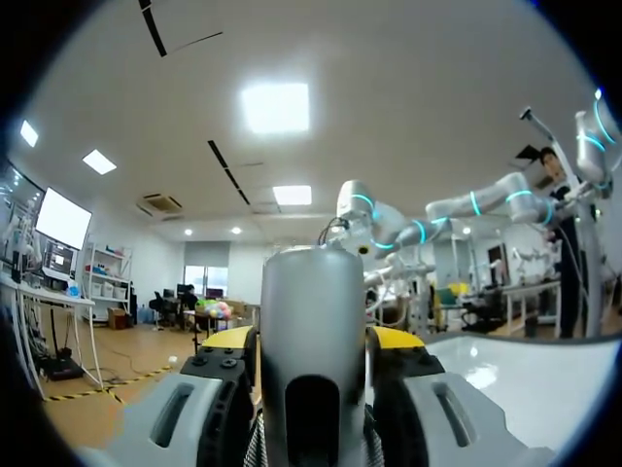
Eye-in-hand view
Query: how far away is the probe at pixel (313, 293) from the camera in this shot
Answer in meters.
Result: roughly 0.08 meters
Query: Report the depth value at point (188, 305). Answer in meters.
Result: roughly 3.90 meters
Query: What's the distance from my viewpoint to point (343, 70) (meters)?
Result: roughly 1.31 meters
